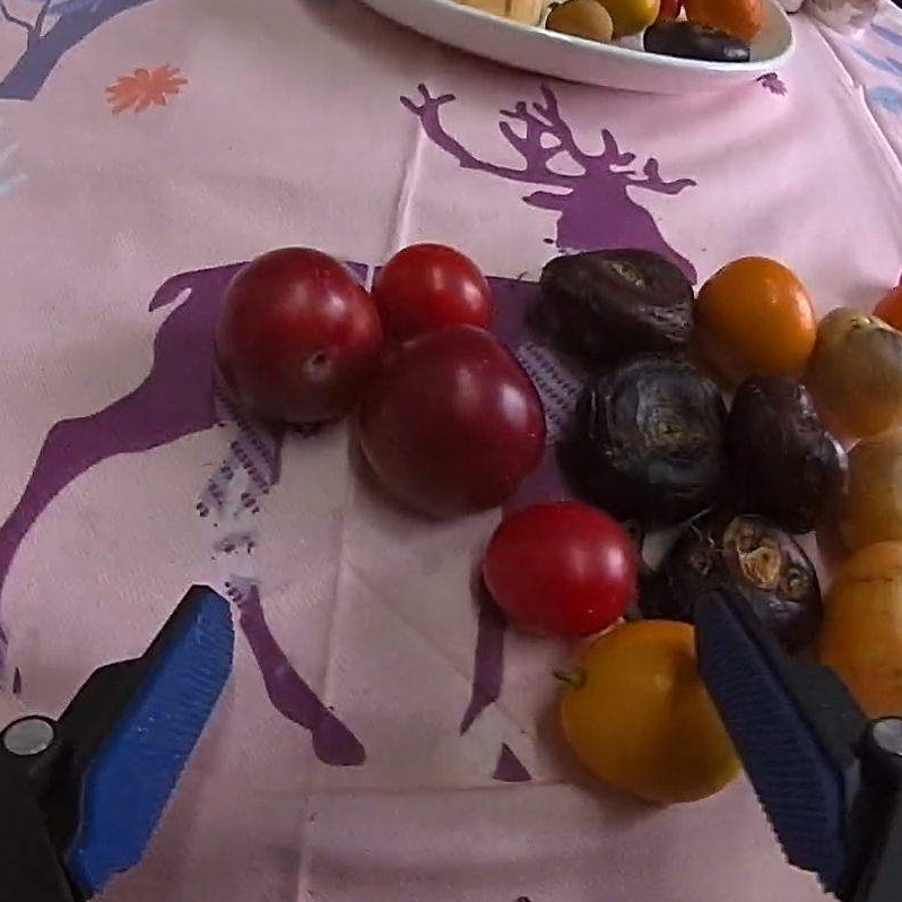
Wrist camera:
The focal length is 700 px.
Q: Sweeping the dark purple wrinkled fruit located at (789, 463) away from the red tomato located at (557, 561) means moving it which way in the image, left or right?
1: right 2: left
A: 1
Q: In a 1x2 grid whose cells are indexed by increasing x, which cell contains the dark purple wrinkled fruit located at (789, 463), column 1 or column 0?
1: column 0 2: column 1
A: 2
